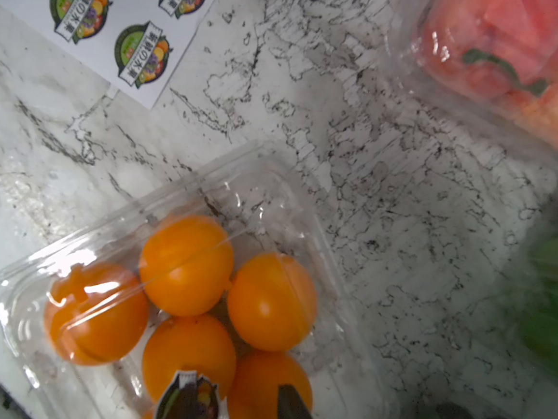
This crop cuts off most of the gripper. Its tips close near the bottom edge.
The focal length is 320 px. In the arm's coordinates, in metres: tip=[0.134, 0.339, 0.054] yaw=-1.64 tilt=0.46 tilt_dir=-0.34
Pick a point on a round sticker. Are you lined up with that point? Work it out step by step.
Round sticker: pixel (209, 409)
Where the gripper would land: (235, 383)
Gap right in the picture ≈ -0.009 m
Gap up in the picture ≈ -0.003 m
Picture right, in the arm's axes = (cos(yaw), sin(yaw)) = (cos(-1.64), sin(-1.64)) = (-0.069, -0.998)
Picture up, in the arm's axes = (-sin(yaw), cos(yaw)) = (0.998, -0.069)
Move = gap right * picture right + gap up * picture up = -0.009 * (-0.069, -0.998) + (-0.003) * (0.998, -0.069) = (-0.002, 0.009) m
Goal = tip + move = (0.134, 0.339) + (-0.002, 0.009) = (0.132, 0.348) m
Distance to move = sqrt((-0.002)^2 + 0.009^2) = 0.009 m
Lined up (within 0.02 m)? 0.009 < 0.02, so yes
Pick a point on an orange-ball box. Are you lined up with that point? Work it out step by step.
Orange-ball box: pixel (288, 213)
Where the gripper would land: (235, 383)
Gap right in the picture ≈ 0.026 m
Gap up in the picture ≈ 0.054 m
Picture right, in the arm's axes = (cos(yaw), sin(yaw)) = (cos(-1.64), sin(-1.64)) = (-0.069, -0.998)
Picture up, in the arm's axes = (-sin(yaw), cos(yaw)) = (0.998, -0.069)
Move = gap right * picture right + gap up * picture up = 0.026 * (-0.069, -0.998) + 0.054 * (0.998, -0.069) = (0.052, -0.030) m
Goal = tip + move = (0.134, 0.339) + (0.052, -0.030) = (0.186, 0.309) m
Distance to move = sqrt(0.052^2 + (-0.030)^2) = 0.060 m
Lined up (within 0.02 m)? 0.060 >= 0.02, so no
